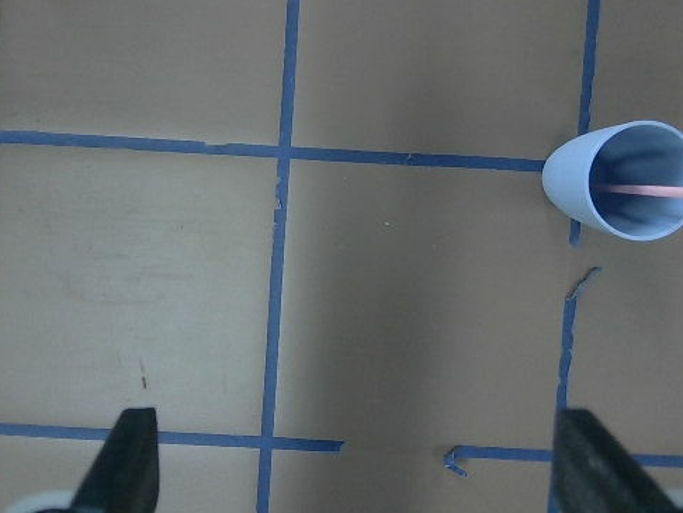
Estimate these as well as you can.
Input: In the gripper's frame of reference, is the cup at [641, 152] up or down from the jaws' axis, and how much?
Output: Up 0.052 m.
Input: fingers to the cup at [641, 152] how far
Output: 0.400 m.
